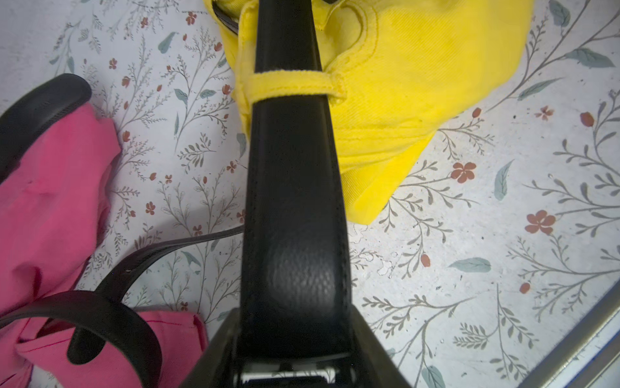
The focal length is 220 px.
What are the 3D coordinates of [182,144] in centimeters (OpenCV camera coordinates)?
(-15.9, -5.8, 26.2)

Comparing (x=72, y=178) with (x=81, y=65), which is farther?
(x=81, y=65)

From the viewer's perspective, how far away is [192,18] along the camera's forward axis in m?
0.265

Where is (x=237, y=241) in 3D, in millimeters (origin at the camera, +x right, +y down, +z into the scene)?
(-83, 50, 242)

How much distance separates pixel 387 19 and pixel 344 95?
44 mm

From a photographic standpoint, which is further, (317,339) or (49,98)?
(49,98)

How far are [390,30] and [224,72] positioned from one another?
0.205 metres

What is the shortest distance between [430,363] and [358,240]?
112mm

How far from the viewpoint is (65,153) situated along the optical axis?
0.237 m

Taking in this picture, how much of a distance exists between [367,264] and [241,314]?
16.0cm

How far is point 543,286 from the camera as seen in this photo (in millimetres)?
180

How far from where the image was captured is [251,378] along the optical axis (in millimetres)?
66

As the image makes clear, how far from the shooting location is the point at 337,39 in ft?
0.388

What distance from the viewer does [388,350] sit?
203mm

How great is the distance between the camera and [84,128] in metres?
0.244

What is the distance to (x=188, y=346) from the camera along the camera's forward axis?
0.241 meters

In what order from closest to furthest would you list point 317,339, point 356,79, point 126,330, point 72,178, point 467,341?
point 317,339
point 356,79
point 467,341
point 126,330
point 72,178

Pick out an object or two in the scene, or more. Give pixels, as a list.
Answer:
- black belt [291, 185]
